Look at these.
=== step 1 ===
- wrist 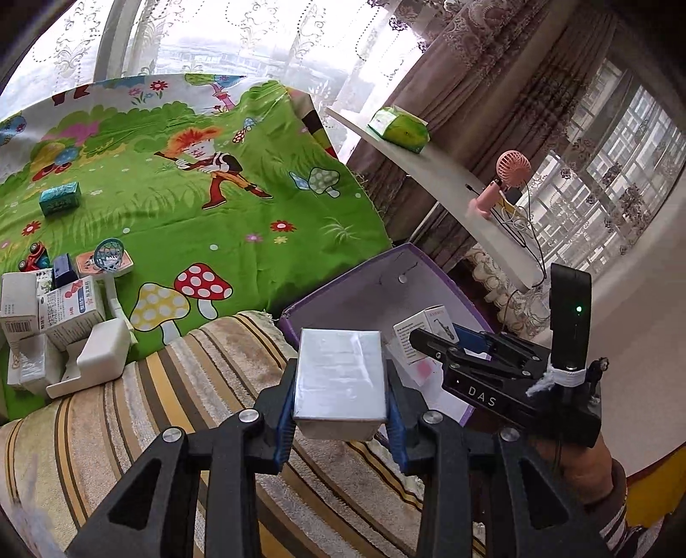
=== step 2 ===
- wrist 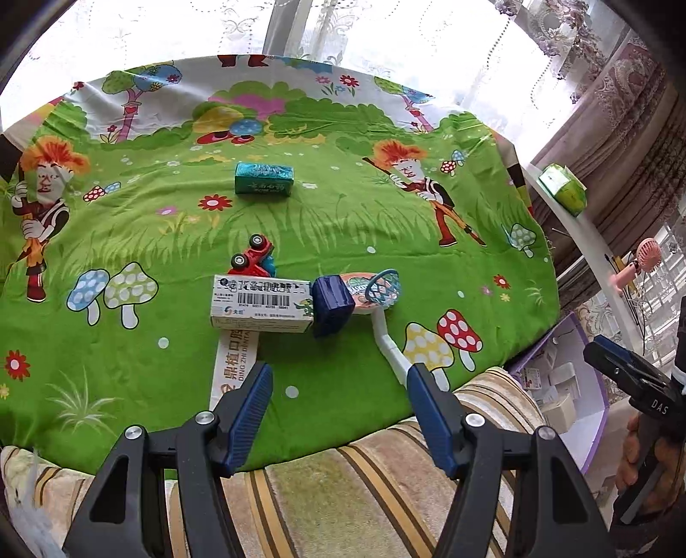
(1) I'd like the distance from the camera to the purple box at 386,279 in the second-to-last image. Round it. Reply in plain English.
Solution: That's 52 cm.
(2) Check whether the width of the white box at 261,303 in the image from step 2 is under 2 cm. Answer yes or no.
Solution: no
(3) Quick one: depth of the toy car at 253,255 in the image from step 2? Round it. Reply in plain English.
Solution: I'd say 21 cm.
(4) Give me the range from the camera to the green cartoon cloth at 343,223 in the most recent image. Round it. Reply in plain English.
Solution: About 30 cm from the camera.
